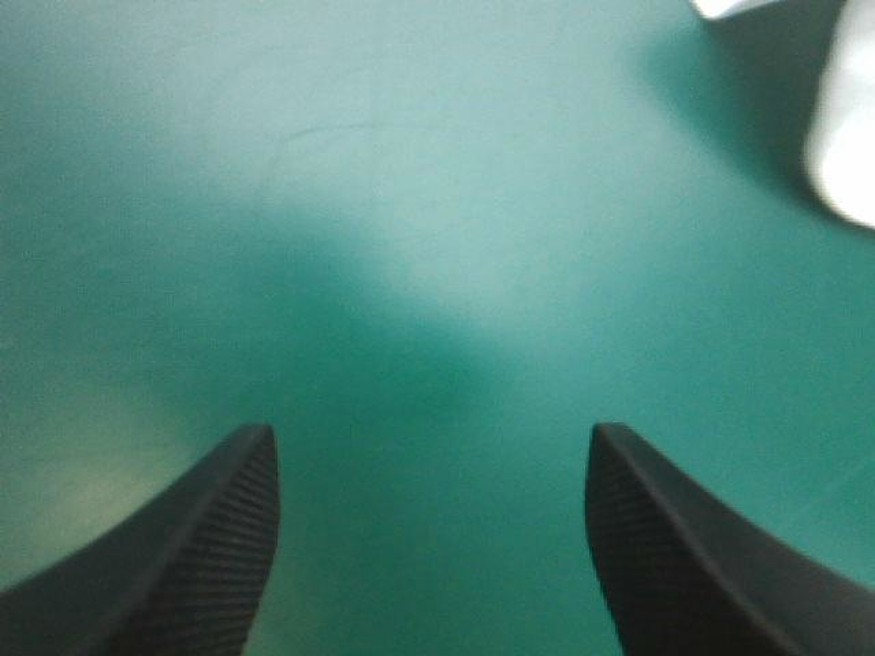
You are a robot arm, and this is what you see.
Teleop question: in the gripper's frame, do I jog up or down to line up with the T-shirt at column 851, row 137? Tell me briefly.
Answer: Go up.
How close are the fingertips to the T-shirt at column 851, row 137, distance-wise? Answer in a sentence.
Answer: The gap from the gripper tips to the T-shirt at column 851, row 137 is around 157 mm.
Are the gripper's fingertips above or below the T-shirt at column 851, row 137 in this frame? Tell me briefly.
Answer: The gripper's fingertips appear below the T-shirt at column 851, row 137 in the frame.
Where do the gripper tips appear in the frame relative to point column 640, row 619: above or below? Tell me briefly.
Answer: In the frame, the gripper tips are above point column 640, row 619.
